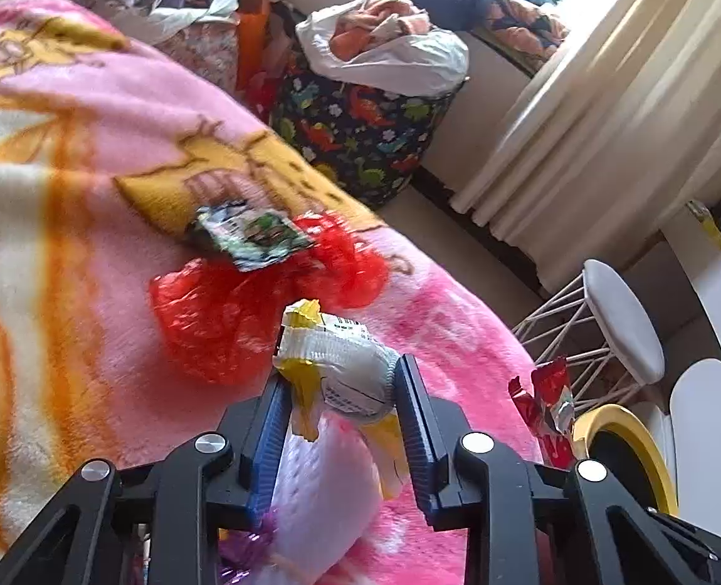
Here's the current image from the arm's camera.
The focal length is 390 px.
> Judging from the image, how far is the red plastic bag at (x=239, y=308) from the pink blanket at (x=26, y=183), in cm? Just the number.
16.5
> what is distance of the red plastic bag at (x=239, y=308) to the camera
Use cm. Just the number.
18.2
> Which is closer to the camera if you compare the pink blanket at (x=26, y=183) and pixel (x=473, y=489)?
pixel (x=473, y=489)
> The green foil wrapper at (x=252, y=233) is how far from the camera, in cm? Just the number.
20.6
